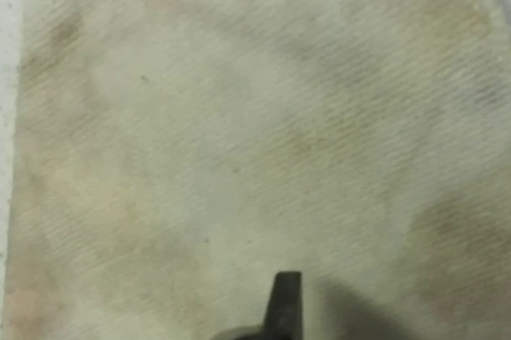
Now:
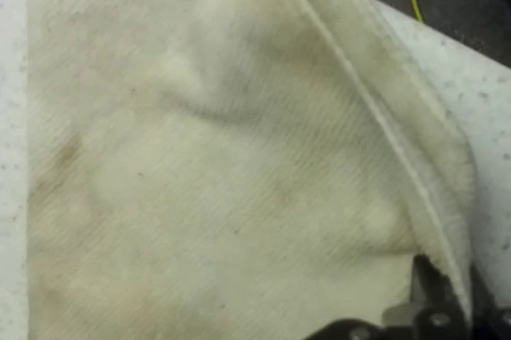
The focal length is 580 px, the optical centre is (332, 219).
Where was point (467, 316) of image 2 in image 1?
on the gripper
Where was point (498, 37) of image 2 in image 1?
out of view
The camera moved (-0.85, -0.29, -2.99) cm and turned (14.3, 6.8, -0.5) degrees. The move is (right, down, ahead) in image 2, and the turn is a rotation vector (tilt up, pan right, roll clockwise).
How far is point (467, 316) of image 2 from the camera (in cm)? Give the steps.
In image 1: it moves with the camera, so can't triangulate
Estimated depth ≈ 13.4 cm
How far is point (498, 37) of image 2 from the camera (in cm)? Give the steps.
In image 1: out of view, so can't triangulate
Estimated depth ≈ 102.9 cm
